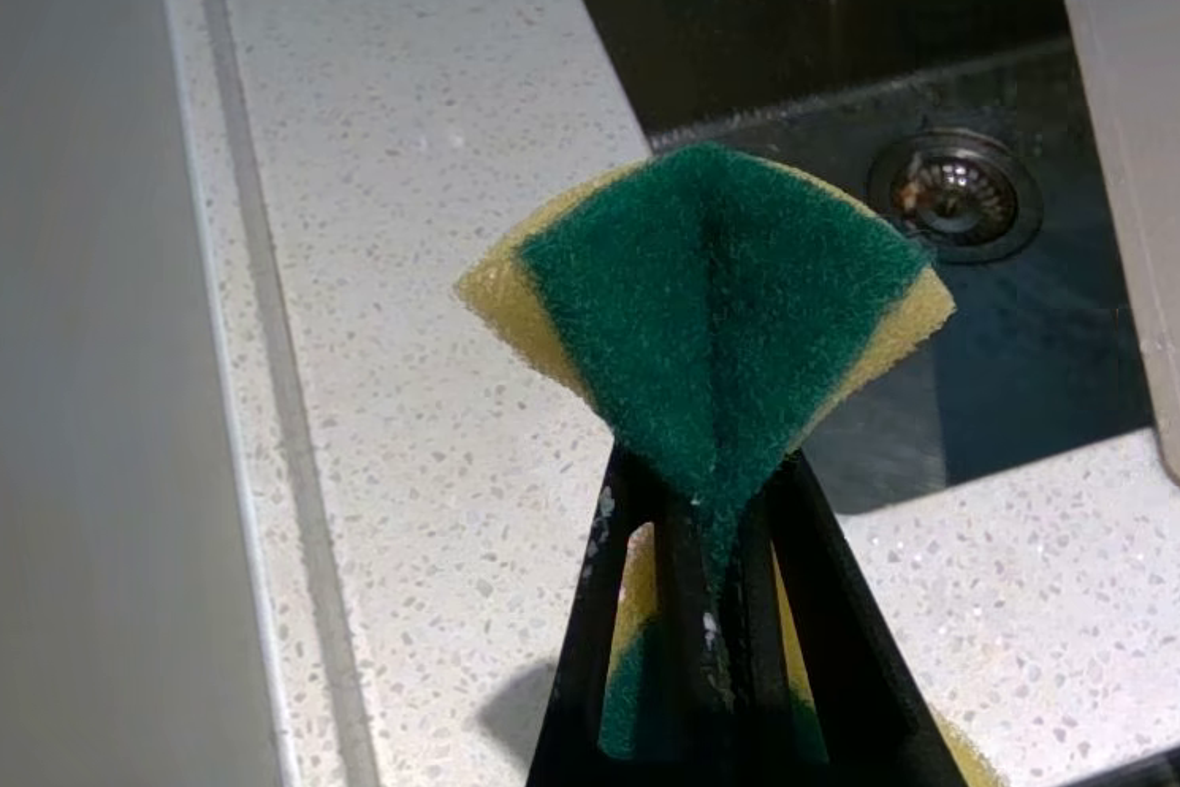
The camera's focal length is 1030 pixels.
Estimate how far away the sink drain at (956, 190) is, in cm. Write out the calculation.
True size: about 11.5 cm
Endpoints: (895, 143), (1025, 243)
Size in pixels = sqrt((1025 - 895)^2 + (243 - 143)^2) = 164 px
Distance from the camera = focal length * true size / size in pixels = 1030 * 11.5 / 164 = 72.2 cm
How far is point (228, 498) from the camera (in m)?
0.289
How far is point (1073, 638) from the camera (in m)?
0.315
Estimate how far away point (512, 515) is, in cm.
34.3
